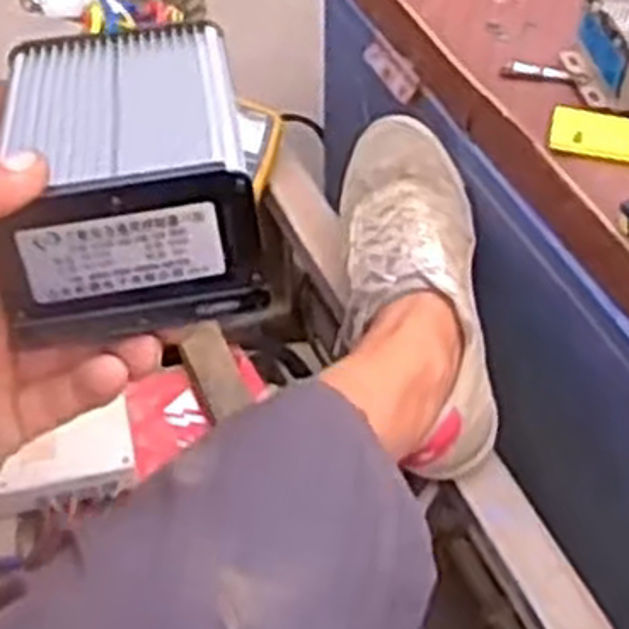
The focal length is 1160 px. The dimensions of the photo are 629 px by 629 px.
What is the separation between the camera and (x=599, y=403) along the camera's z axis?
76.4 centimetres

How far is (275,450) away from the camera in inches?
21.77

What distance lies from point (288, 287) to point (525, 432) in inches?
15.06

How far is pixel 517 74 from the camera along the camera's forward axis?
2.574ft

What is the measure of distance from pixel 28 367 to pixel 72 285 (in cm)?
4.5

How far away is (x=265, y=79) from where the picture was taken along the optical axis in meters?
2.175

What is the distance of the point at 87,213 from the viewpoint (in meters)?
0.415

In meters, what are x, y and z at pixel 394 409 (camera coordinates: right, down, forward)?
(0.048, 0.057, 0.691)

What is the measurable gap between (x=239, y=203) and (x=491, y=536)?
1.397ft

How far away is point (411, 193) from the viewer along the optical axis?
84.1cm

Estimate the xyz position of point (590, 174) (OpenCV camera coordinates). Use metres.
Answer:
(0.174, -0.088, 0.723)

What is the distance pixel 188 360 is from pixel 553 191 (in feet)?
1.061

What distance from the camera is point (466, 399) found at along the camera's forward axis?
2.536 ft

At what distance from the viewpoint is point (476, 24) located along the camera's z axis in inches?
33.02

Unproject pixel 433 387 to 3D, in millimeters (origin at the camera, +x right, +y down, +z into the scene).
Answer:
(76, 47, 734)

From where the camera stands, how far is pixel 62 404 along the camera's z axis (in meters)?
0.441

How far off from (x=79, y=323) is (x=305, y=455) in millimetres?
165
